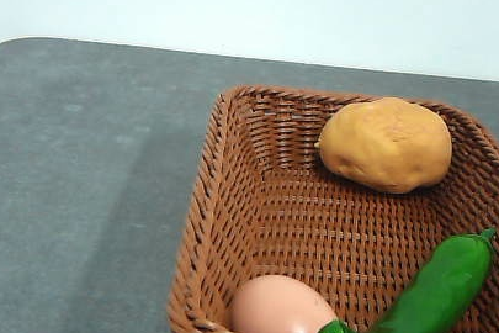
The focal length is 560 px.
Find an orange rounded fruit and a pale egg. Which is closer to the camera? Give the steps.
Orange rounded fruit: pixel (385, 143), depth ~ 37.8 cm
Pale egg: pixel (280, 310), depth ~ 24.4 cm
Comparison: 24.4 < 37.8
Closer to the camera: pale egg
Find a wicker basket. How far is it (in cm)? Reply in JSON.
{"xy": [207, 207], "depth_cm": 28.2}
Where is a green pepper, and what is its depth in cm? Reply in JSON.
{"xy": [424, 300], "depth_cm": 27.8}
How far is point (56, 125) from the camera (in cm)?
49.1
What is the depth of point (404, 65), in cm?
73.7
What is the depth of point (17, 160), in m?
0.43
